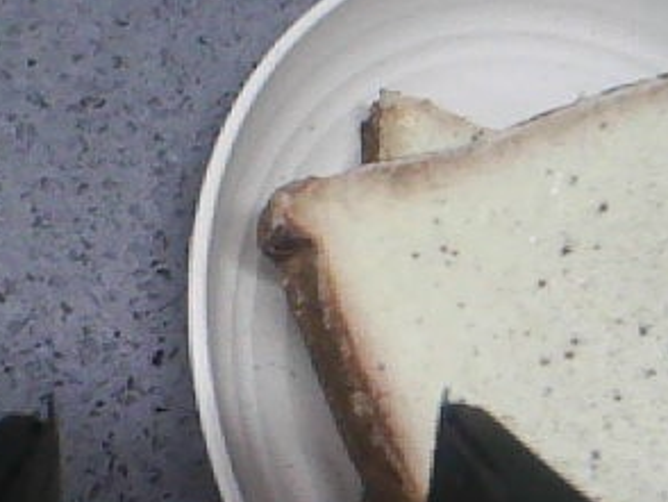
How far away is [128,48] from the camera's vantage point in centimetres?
23.9

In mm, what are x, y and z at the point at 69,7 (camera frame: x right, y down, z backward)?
(-57, -53, -237)

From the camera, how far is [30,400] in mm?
204

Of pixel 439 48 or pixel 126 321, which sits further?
pixel 439 48

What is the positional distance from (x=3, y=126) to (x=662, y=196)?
0.423 ft

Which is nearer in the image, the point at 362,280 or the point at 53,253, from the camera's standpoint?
the point at 362,280

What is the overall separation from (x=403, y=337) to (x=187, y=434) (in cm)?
5.0

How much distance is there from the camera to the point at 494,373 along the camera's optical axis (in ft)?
0.64

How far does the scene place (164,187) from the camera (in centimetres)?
23.1

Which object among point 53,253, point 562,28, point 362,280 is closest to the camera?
point 362,280

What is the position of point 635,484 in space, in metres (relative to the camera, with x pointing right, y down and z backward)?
(0.051, 0.040, -0.197)

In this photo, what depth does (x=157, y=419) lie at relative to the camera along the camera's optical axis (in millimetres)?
213

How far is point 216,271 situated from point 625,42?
0.434ft

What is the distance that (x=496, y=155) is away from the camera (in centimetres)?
20.7

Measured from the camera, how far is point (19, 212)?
21.6cm

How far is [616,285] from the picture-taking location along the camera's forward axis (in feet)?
0.68

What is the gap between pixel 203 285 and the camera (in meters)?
0.20

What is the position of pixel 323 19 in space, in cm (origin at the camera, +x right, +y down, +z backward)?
(-0.2, -4.8, -22.9)

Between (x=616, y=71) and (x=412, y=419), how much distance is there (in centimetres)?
13.1

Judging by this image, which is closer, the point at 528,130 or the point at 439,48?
the point at 528,130

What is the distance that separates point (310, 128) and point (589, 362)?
78 millimetres

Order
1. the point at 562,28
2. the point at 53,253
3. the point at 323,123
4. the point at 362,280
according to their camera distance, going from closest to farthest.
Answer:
1. the point at 362,280
2. the point at 53,253
3. the point at 323,123
4. the point at 562,28

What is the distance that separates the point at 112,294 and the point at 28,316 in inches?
0.69
